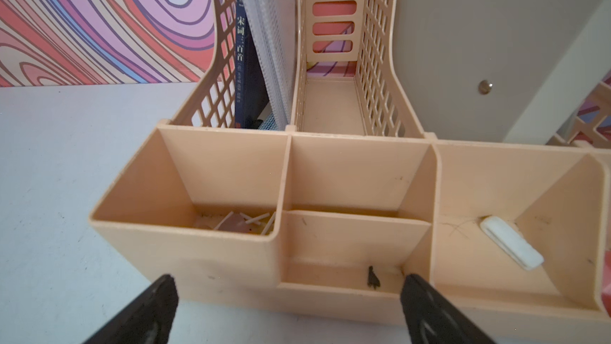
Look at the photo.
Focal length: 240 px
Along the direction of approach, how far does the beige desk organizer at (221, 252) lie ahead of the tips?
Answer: About 1.4 cm.
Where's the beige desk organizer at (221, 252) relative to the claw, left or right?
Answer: Left.
